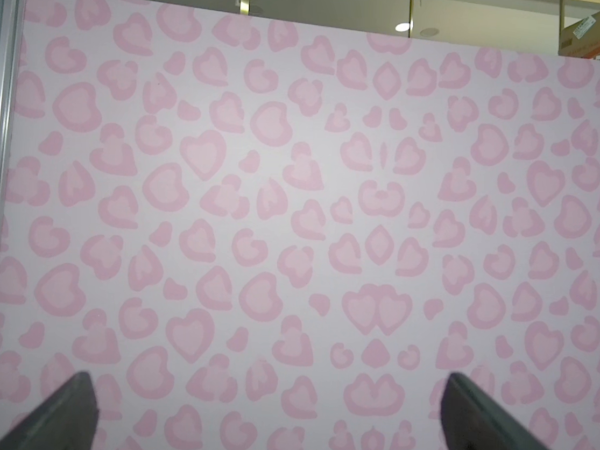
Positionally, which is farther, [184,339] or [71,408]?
[184,339]

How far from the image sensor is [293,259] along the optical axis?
23.58 inches

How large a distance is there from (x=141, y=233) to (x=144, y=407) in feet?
0.795

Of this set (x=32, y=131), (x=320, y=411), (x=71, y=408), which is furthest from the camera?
(x=320, y=411)

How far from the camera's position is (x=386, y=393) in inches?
25.16

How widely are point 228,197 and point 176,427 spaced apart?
1.098 ft

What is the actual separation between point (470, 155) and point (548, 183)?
0.503 ft

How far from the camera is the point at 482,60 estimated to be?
25.67 inches

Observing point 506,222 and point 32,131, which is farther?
point 506,222

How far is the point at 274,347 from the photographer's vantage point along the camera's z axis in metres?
0.596

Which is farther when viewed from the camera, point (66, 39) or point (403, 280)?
point (403, 280)

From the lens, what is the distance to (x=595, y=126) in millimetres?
700

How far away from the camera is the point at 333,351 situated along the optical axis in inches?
24.33

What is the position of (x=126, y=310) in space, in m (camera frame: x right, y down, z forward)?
(-0.265, 0.120, 0.540)

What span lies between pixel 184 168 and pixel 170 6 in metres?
0.243

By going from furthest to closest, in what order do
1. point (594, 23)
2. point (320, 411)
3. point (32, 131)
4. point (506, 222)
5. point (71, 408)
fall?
1. point (594, 23)
2. point (506, 222)
3. point (320, 411)
4. point (32, 131)
5. point (71, 408)

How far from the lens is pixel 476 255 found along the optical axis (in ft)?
2.191

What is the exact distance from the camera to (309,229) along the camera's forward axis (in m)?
0.603

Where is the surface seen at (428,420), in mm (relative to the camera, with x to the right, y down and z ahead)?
(207, 296, 655)

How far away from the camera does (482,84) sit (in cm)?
65.5

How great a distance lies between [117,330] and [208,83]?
38.4cm

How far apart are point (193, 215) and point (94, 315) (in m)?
0.200

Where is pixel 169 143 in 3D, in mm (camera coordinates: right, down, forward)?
(-207, -120, 543)
